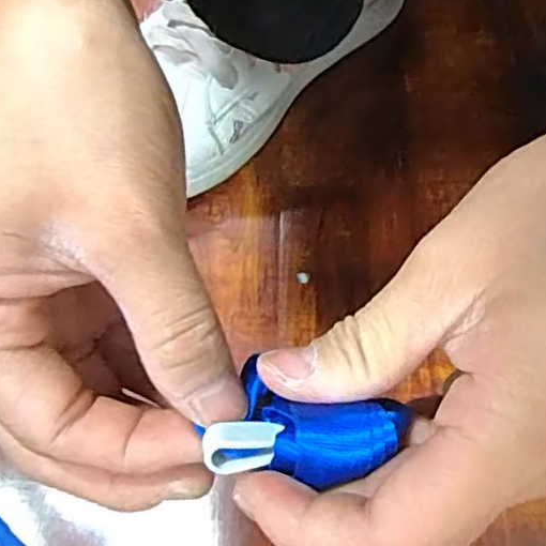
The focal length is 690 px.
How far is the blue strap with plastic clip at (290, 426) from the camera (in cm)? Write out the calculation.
Edge pixels: (240, 378), (407, 434)
Physical size ≈ 4.0 cm
Size in pixels = √((407 - 240)² + (434 - 378)²) = 176 px
Depth = focal length · physical size / size in pixels = 690 · 4.0 / 176 = 15.7 cm
